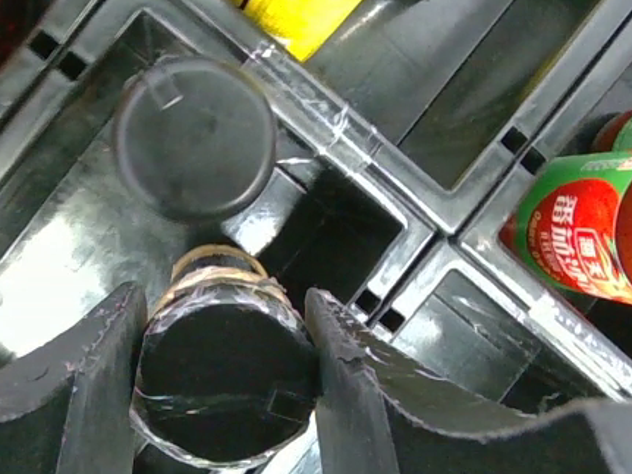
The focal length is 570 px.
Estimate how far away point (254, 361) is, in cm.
11.7
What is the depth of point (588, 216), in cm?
18.2
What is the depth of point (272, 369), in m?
0.12
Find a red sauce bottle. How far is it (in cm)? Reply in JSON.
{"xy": [610, 225], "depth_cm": 17.3}
